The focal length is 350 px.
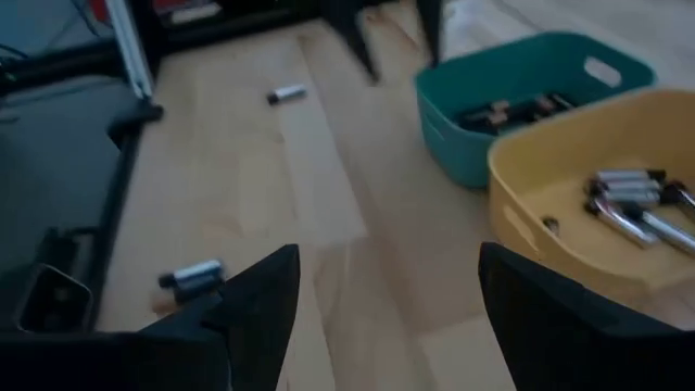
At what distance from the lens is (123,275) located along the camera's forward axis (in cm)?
25.9

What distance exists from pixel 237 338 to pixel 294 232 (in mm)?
202

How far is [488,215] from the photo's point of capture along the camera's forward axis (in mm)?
253

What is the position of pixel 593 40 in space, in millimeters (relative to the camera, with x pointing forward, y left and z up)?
(280, -194, 125)

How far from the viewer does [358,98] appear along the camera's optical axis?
1.228ft

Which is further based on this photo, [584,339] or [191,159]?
[191,159]

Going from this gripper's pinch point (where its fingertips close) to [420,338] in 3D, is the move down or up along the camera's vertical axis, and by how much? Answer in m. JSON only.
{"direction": "down", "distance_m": 0.062}

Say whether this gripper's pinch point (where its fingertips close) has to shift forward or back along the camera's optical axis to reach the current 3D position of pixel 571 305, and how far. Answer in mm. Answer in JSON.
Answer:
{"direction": "back", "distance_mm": 43}

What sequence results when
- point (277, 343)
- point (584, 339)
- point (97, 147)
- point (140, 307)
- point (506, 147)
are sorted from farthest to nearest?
1. point (97, 147)
2. point (140, 307)
3. point (506, 147)
4. point (277, 343)
5. point (584, 339)

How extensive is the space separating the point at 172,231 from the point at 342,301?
0.154 m

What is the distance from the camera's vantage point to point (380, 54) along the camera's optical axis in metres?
0.433

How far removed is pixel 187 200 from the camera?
30.4 cm

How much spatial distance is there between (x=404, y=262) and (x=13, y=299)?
0.732ft

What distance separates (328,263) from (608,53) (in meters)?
0.267

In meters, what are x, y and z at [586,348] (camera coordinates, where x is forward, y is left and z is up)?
(0.061, -0.041, -0.026)

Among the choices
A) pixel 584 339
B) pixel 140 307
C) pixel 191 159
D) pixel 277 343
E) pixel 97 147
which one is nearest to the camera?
pixel 584 339

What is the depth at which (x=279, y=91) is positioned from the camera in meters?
0.394

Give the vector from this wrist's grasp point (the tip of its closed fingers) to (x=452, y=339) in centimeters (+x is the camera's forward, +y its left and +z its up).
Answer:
(8.9, -4.6, -6.1)

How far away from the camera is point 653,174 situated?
0.240m

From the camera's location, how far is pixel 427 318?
8.19 inches

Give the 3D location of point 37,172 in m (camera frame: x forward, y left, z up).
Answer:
(0.362, 0.324, 0.026)

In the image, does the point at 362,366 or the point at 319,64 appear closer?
the point at 362,366

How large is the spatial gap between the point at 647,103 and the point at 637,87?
0.030 metres

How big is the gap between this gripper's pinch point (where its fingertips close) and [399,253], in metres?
0.135

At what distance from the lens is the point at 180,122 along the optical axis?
0.389m

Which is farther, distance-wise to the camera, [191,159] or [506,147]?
[191,159]

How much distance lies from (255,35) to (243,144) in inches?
10.30
